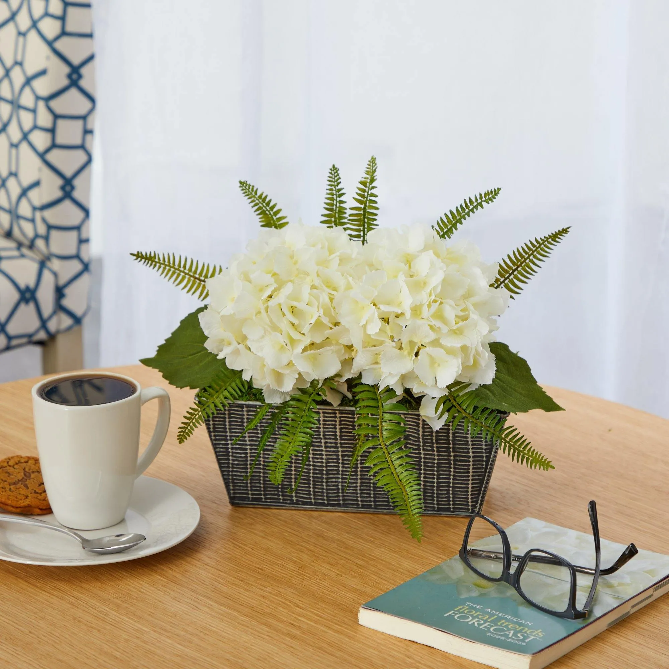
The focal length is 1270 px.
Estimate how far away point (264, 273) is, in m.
0.99
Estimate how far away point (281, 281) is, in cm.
99.2
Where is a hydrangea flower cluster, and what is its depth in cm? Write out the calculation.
Pixel: (354, 311)
Endpoints: (207, 309), (499, 314)
Size in pixels = √((499 - 207)² + (314 - 309)²) = 292 px
Real size ≈ 22.4 cm
Distance from the camera = focal length · real size / size in pixels = 1270 · 22.4 / 292 = 97.4 cm
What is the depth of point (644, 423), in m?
1.30
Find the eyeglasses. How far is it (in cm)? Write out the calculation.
Pixel: (535, 566)
Endpoints: (460, 548), (596, 582)
Size in pixels = √((596 - 460)² + (582 - 548)²) = 140 px
Real size ≈ 10.3 cm
Distance from the camera = focal length · real size / size in pixels = 1270 · 10.3 / 140 = 93.4 cm
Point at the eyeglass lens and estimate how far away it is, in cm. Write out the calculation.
Pixel: (485, 544)
Endpoints: (479, 517), (491, 578)
Size in pixels = √((491 - 479)² + (578 - 517)²) = 62 px
Real size ≈ 4.7 cm
Distance from the camera = focal length · real size / size in pixels = 1270 · 4.7 / 62 = 96.3 cm
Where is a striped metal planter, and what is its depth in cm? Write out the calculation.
Pixel: (331, 464)
Endpoints: (216, 458), (491, 472)
Size in pixels = √((491 - 216)² + (472 - 458)²) = 275 px
Real size ≈ 22.6 cm
Distance from the camera = focal length · real size / size in pixels = 1270 · 22.6 / 275 = 104.4 cm
